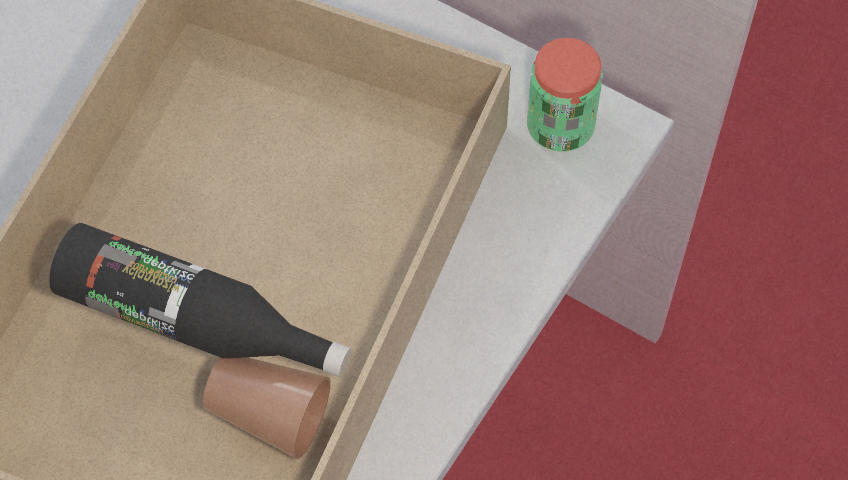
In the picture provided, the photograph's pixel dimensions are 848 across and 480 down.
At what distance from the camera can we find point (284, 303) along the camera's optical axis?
1672mm

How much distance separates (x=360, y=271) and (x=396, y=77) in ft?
0.75

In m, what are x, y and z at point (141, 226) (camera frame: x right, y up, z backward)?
(-0.304, 0.015, -1.718)

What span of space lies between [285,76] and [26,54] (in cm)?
30.0

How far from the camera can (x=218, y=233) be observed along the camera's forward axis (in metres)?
1.71

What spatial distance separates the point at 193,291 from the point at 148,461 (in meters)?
0.19

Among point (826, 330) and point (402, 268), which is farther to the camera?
point (826, 330)

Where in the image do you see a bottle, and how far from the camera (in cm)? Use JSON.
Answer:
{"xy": [181, 301], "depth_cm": 153.2}

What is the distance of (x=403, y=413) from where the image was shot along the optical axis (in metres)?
1.62

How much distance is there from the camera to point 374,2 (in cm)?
185.8

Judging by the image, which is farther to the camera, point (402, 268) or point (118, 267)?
point (402, 268)

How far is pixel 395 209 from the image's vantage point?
5.657 ft

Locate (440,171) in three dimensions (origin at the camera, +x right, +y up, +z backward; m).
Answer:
(0.018, 0.075, -1.746)

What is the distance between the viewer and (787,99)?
2.82m

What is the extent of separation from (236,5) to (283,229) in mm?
261

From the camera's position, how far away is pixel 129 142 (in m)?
1.77

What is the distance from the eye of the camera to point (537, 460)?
2504 millimetres

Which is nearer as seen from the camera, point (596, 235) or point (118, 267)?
point (118, 267)
